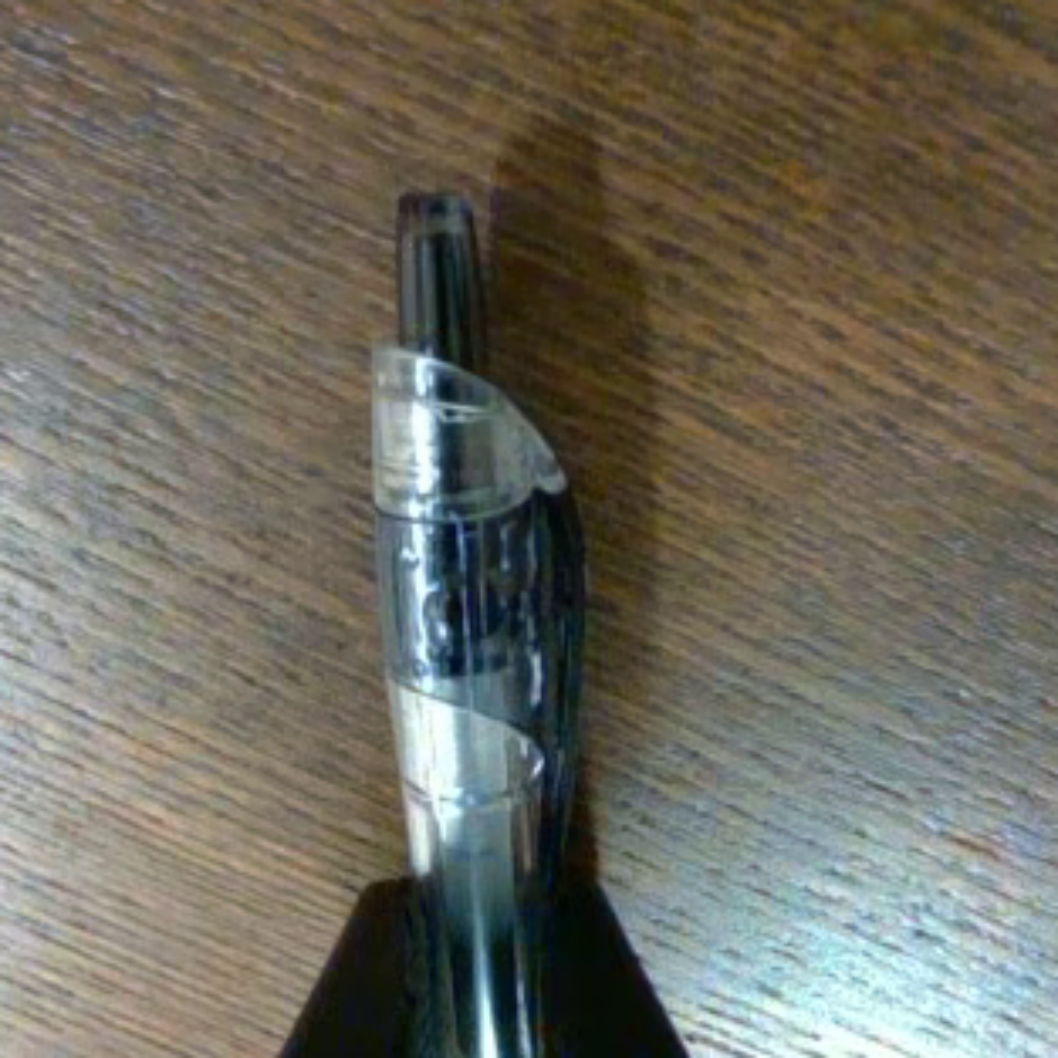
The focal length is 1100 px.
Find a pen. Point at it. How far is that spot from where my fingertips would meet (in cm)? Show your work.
Where the fingertips would meet: at (495, 942), depth ≈ 9.5 cm
Pen: at (481, 532), depth ≈ 7.8 cm
Ahead = object depth - fingertip depth = 7.8 - 9.5 = -1.7 cm
Right of the fingertips ≈ -0.1 cm
Down from the fingertips ≈ -3.5 cm
Distance = √(ahead² + right² + down²) = √((-1.7)² + (-0.1)² + (-3.5)²) = 3.9 cm
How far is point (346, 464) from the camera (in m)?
0.09
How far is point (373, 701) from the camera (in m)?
0.09
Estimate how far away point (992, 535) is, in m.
0.08
